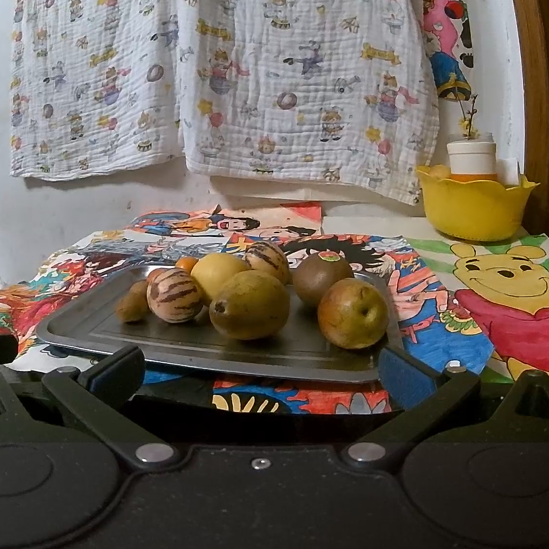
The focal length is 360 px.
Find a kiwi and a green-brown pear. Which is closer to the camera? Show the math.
Kiwi: pixel (320, 277), depth: about 31.1 cm
Green-brown pear: pixel (250, 305), depth: about 25.5 cm
Compare the depths: 25.5 < 31.1
Closer to the camera: green-brown pear
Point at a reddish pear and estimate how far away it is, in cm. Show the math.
Location: (352, 314)
Endpoints: (353, 278), (353, 349)
Size in pixels = 349 - 278 = 71 px
Real size: about 5.0 cm
Distance = focal length * real size / size in pixels = 360 * 5.0 / 71 = 25.4 cm
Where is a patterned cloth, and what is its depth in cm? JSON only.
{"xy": [219, 54], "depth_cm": 57.2}
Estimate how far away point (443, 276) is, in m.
0.371
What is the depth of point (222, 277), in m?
0.314
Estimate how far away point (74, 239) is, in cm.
80.8
